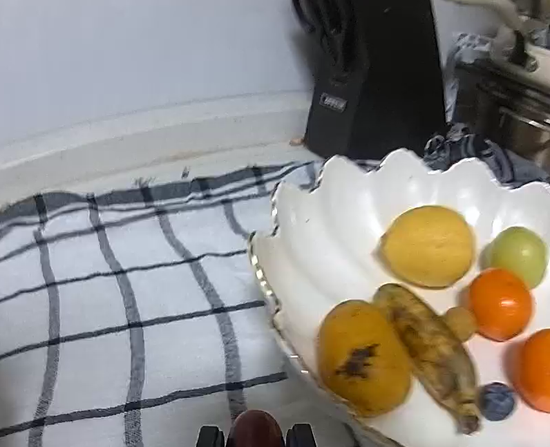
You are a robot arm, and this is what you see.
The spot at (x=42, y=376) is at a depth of 211mm.
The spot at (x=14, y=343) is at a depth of 231mm.
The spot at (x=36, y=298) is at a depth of 271mm.
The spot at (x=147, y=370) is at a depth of 219mm.
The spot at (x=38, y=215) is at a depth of 361mm.
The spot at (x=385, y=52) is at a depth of 407mm.
